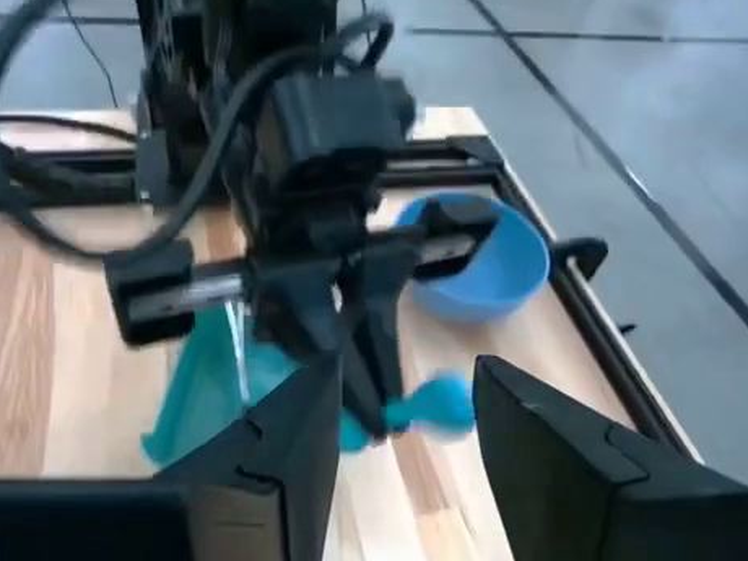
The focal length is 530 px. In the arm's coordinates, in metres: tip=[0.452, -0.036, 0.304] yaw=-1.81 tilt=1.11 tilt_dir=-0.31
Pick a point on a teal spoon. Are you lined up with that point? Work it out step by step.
Teal spoon: at (430, 407)
Going straight down, the gripper lands: below the picture
Error right in the picture ~ 0.030 m
Error up in the picture ~ 0.045 m
Picture right, in the arm's axes = (cos(yaw), sin(yaw)) = (cos(-1.81), sin(-1.81)) = (-0.237, -0.972)
Picture up, in the arm's axes = (-sin(yaw), cos(yaw)) = (0.972, -0.237)
Move = error right * picture right + error up * picture up = 0.030 * (-0.237, -0.972) + 0.045 * (0.972, -0.237) = (0.037, -0.040) m
Goal = tip + move = (0.452, -0.036) + (0.037, -0.040) = (0.489, -0.076) m
Distance to move = sqrt(0.037**2 + (-0.040)**2) = 0.054 m
Lined up (within 0.02 m)? 0.054 >= 0.02, so no
